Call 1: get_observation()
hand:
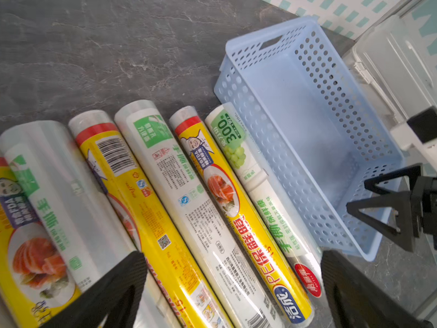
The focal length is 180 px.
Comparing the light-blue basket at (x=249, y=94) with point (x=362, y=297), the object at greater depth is the light-blue basket at (x=249, y=94).
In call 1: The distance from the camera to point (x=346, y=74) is 35.8 centimeters.
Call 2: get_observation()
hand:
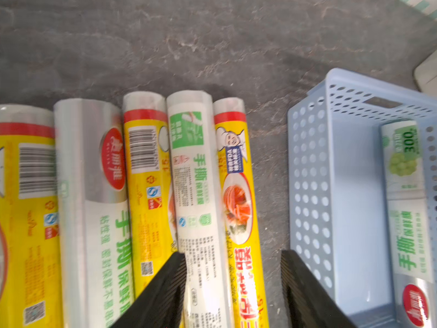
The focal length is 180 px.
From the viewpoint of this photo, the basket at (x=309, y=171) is 21.0 centimeters away.
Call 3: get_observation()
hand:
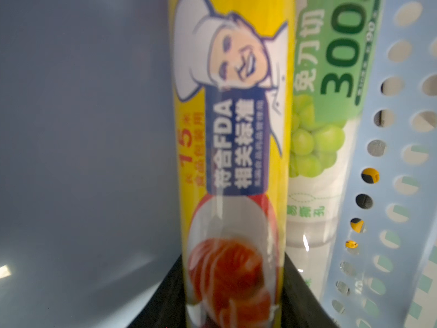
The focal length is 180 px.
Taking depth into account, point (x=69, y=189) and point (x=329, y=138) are 10.7 centimeters apart.
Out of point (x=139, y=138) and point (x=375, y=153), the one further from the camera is point (x=375, y=153).
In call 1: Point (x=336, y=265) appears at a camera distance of 7.5 centimeters.
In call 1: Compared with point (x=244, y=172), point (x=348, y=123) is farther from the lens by 14.0 centimeters.
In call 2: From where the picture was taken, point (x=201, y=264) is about 17.0 centimeters away.
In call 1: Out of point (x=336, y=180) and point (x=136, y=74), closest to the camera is point (x=136, y=74).
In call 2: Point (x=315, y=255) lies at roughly 19.7 centimeters from the camera.
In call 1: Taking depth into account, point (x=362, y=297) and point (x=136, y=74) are 31.2 centimeters apart.
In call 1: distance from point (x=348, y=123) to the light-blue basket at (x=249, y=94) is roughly 29.2 centimeters
